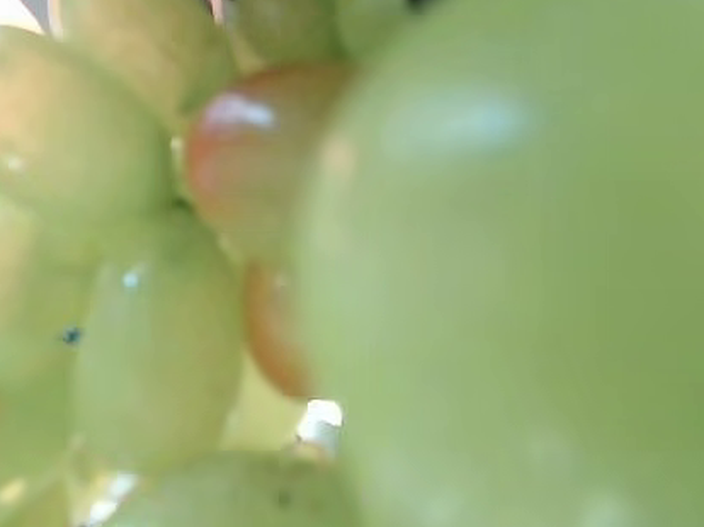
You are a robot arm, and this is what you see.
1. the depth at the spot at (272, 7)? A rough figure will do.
0.08 m
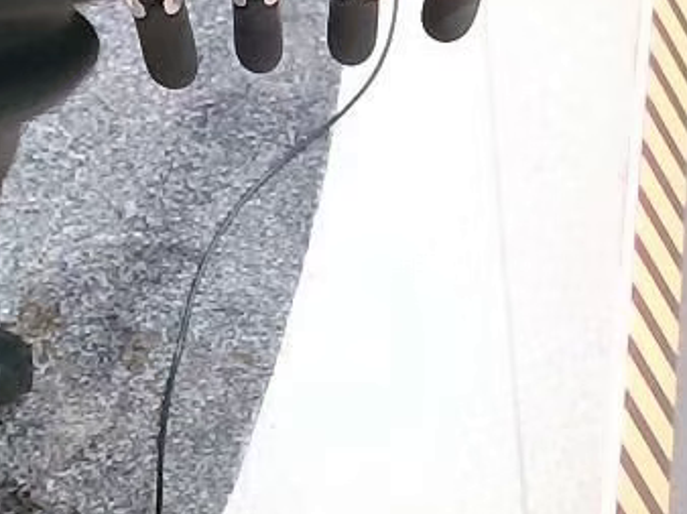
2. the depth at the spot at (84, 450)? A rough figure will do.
0.53 m
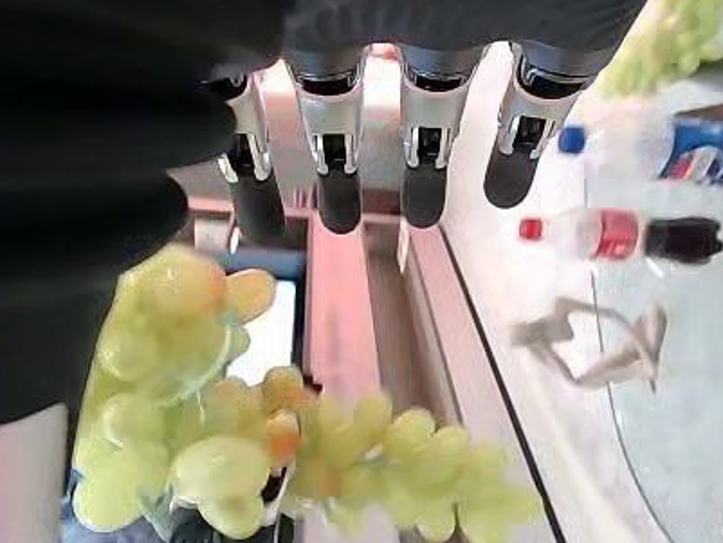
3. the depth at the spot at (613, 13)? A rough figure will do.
0.09 m
